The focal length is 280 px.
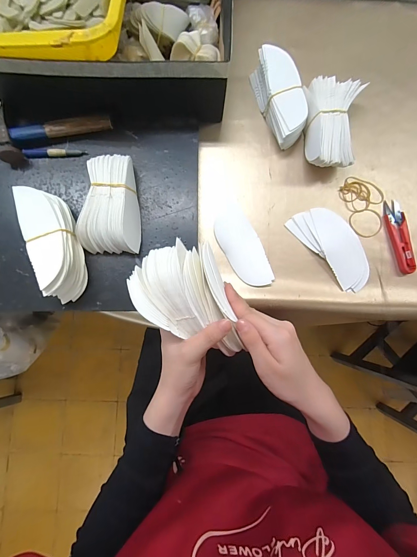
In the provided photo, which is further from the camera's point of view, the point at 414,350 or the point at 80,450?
the point at 80,450

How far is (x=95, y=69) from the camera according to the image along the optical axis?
34.8 centimetres

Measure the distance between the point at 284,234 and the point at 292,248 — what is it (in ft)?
0.082

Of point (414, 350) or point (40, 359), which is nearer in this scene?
point (414, 350)

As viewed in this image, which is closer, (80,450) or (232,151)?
(232,151)

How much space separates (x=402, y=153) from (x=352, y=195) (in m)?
0.112

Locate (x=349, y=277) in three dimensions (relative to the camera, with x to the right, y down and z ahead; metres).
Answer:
(0.213, -0.001, 0.429)

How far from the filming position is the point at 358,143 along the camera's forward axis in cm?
45.5

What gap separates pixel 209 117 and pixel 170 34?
0.124m

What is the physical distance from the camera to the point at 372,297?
0.426 meters

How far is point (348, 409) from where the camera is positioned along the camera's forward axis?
1.096m

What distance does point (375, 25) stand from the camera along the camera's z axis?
19.02 inches

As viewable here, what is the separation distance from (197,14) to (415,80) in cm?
37.1

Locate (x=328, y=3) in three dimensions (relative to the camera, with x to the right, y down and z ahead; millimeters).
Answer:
(204, -465, 477)

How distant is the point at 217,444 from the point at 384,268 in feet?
1.198

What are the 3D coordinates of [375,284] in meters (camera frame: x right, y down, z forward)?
(0.255, 0.009, 0.430)

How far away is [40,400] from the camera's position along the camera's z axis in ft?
3.461

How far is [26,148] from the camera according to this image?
40.6 cm

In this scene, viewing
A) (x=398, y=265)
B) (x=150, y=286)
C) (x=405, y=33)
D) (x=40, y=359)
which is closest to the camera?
(x=150, y=286)

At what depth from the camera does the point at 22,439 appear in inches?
41.10

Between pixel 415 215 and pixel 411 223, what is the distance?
0.018 metres

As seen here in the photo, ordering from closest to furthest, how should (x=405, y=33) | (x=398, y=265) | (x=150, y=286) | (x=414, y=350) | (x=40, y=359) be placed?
(x=150, y=286) < (x=398, y=265) < (x=405, y=33) < (x=414, y=350) < (x=40, y=359)

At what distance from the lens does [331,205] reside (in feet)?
1.461
